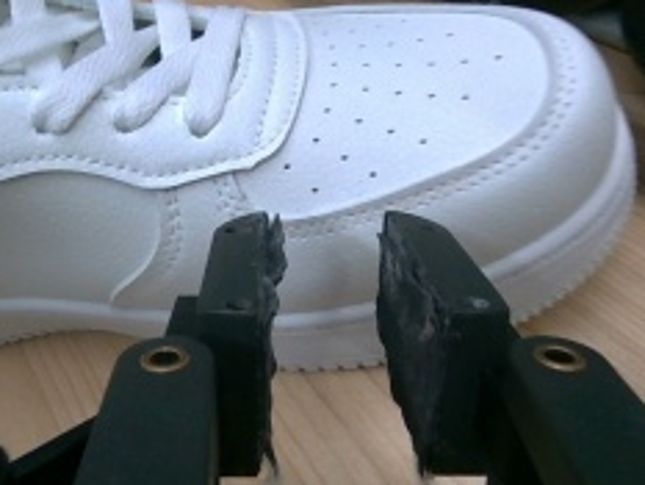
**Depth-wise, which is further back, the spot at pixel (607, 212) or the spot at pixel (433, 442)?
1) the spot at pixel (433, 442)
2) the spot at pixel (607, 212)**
2)

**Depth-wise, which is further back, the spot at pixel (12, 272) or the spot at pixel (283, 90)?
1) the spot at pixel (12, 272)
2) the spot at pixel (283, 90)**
1)

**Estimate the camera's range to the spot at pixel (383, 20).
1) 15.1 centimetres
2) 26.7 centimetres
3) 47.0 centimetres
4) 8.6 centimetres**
1)

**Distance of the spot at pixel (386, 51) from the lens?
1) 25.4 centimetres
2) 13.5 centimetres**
2)

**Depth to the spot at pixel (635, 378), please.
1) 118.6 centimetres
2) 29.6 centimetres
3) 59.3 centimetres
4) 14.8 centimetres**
4)

